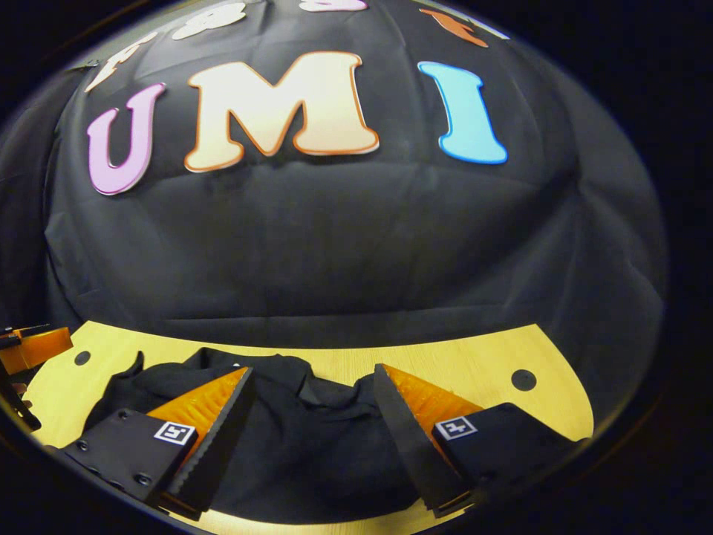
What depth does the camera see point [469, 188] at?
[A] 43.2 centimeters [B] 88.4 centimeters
A
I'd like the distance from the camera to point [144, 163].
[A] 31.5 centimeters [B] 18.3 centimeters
A
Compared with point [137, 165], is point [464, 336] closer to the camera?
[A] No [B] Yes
A
